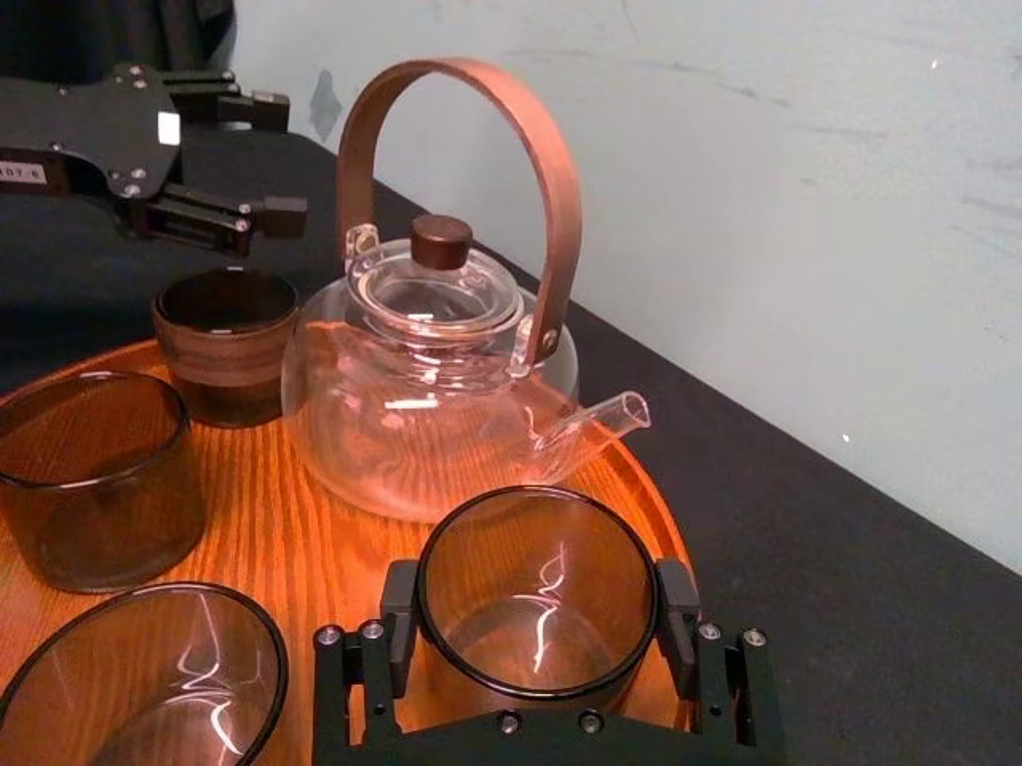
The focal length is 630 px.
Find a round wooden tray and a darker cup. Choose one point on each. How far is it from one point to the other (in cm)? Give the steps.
Round wooden tray: at (285, 543), depth ≈ 26.9 cm
Darker cup: at (221, 347), depth ≈ 28.8 cm
Gap in the image plane ≈ 9.3 cm
Depth gap = 28.8 − 26.9 = 1.9 cm
Distance = √(gap in the image plane² + depth gap²) = √(9.3² + 1.9²) = 9.5 cm
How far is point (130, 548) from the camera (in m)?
0.231
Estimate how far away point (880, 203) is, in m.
0.330
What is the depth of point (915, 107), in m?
0.306
